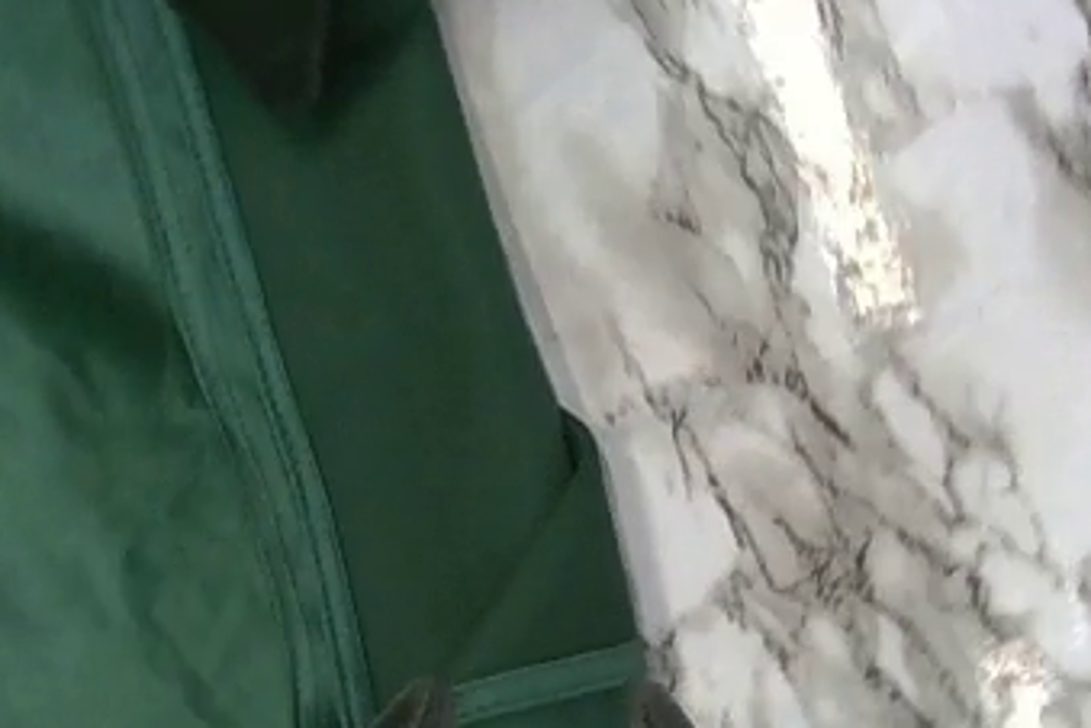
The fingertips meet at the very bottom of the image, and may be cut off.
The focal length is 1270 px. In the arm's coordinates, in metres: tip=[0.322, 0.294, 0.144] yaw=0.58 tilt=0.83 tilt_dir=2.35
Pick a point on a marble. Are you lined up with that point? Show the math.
Marble: at (1047, 185)
Where the gripper would land, going straight down: (684, 598)
Offset right in the image ~ 0.074 m
Offset up in the image ~ 0.083 m
Image right, in the arm's axes = (cos(yaw), sin(yaw)) = (cos(0.58), sin(0.58)) = (0.836, 0.548)
Image up, in the arm's axes = (-sin(yaw), cos(yaw)) = (-0.548, 0.836)
Move = offset right * image right + offset up * image up = 0.074 * (0.836, 0.548) + 0.083 * (-0.548, 0.836) = (0.016, 0.110) m
New position = tip + move = (0.322, 0.294) + (0.016, 0.110) = (0.338, 0.404) m
Distance to move = sqrt(0.016**2 + 0.110**2) = 0.111 m
Lined up (within 0.02 m)? 0.111 >= 0.02, so no
